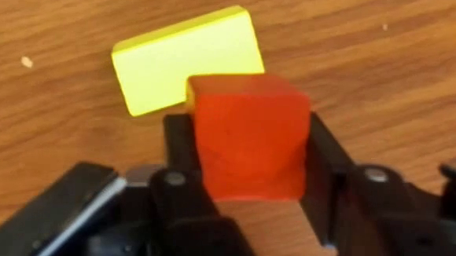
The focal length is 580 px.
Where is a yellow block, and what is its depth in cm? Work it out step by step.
Position in the image: (204, 46)
Edges: (120, 81), (255, 38)
Apparent span = √((255 - 120)² + (81 - 38)²) = 142 px
Physical span ≈ 5.9 cm
Depth = focal length × physical span / apparent span = 580 × 5.9 / 142 = 24.1 cm
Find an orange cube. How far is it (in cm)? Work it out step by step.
Position in the image: (250, 111)
Edges: (195, 137), (307, 137)
Apparent span = 307 - 195 = 112 px
Physical span ≈ 3.1 cm
Depth = focal length × physical span / apparent span = 580 × 3.1 / 112 = 16.1 cm
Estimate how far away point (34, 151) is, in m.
0.280
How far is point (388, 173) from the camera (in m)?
0.128
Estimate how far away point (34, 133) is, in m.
0.277
